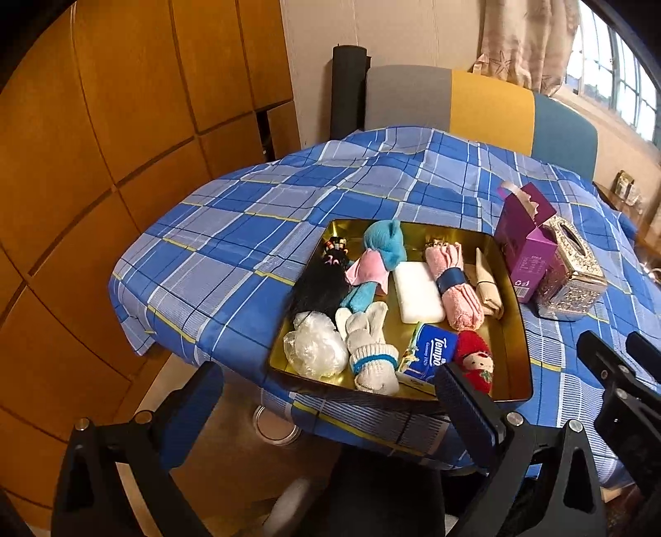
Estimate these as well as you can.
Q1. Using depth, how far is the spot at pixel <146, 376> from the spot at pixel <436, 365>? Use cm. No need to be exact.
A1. 102 centimetres

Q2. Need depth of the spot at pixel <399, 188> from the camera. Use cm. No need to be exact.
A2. 57 centimetres

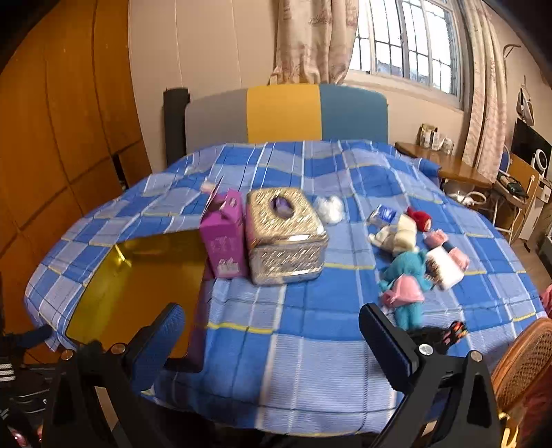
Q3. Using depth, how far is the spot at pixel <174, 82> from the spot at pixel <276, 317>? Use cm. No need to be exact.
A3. 153 centimetres

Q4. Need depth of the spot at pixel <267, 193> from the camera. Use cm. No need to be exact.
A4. 40 centimetres

